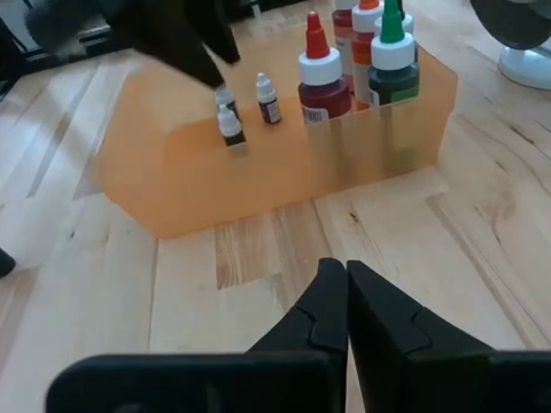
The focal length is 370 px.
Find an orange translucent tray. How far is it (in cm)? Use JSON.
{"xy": [188, 184], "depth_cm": 24.8}
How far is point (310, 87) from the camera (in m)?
0.24
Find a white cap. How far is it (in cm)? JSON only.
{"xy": [321, 72], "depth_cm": 23.0}
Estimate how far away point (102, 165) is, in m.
0.25
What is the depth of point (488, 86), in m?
0.36
